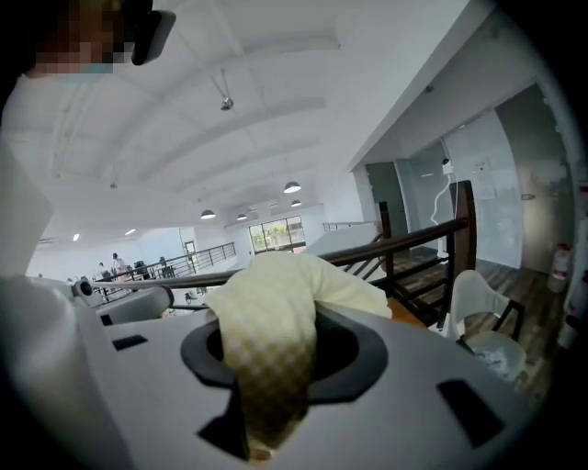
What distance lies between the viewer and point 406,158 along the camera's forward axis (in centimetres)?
271.4

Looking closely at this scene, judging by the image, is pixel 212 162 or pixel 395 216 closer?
pixel 395 216

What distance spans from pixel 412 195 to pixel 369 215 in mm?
1436

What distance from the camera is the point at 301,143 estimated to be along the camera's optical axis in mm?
3700

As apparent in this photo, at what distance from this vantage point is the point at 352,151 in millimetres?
2095

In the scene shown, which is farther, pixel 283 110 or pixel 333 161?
pixel 333 161

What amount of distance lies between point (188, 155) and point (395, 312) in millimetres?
4561

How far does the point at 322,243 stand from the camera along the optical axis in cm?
216.4

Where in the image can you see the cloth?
[267, 340]

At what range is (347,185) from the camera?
347.9 centimetres

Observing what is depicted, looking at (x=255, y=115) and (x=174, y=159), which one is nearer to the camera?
(x=255, y=115)

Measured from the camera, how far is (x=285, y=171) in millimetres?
5277

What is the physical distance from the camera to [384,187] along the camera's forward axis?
2.965m

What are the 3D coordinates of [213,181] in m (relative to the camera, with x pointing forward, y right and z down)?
(4.595, -2.682, -1.971)

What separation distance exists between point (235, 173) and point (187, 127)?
2541mm

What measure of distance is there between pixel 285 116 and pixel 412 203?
3.819 metres

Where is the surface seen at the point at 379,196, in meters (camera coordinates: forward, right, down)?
(3.000, 2.334, -0.938)

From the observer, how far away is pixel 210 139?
268.2cm
